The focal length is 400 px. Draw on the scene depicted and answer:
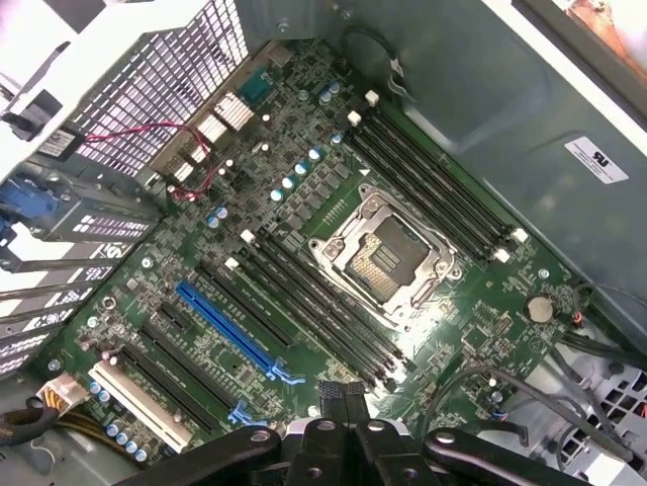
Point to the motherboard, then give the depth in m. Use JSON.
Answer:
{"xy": [303, 191], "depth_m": 0.302}

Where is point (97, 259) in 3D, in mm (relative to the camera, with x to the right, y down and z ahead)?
(-146, 8, 257)

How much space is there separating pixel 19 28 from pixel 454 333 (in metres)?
0.402

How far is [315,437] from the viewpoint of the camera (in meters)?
0.093

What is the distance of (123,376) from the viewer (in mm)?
291

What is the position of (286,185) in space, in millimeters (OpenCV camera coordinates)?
(-27, -45, 293)

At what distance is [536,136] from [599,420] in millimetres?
231

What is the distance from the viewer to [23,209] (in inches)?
6.85

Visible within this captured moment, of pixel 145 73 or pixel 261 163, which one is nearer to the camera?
pixel 145 73

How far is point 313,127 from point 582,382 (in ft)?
0.980

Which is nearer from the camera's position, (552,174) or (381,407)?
(552,174)

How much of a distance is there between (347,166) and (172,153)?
12.7cm

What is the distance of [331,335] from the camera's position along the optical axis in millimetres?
298

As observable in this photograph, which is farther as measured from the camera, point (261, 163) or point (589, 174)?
point (261, 163)

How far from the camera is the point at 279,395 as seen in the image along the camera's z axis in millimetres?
300

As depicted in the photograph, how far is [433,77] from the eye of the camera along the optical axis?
24.7 cm

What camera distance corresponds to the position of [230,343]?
29.9cm

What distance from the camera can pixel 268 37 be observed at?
25.2 centimetres
